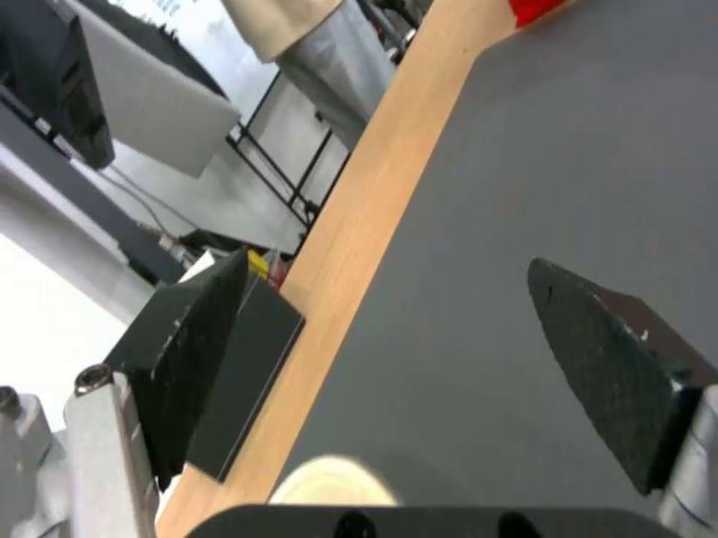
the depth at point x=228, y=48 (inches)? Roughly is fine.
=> approximately 95 in
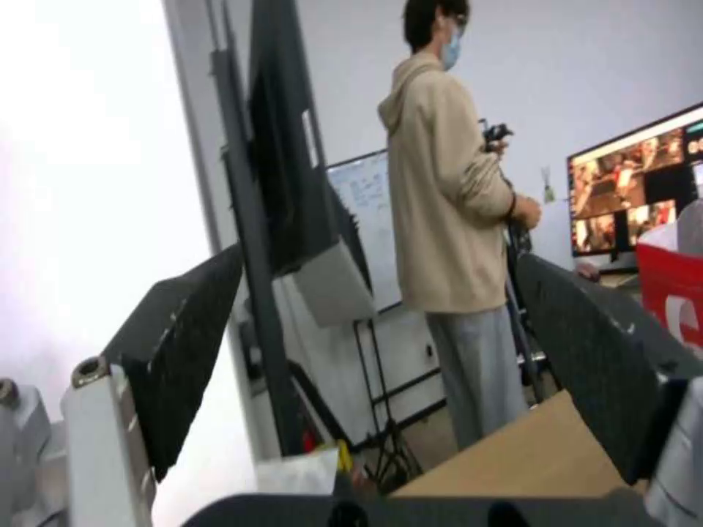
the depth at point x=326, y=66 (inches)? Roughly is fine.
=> approximately 119 in
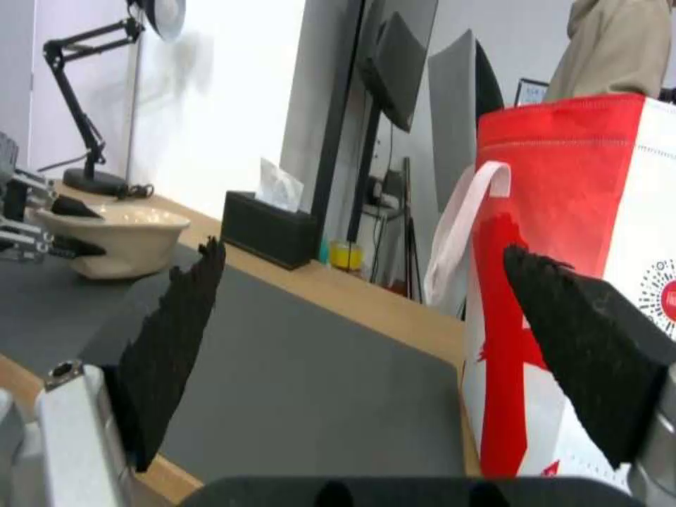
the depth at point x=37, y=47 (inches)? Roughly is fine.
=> approximately 46 in
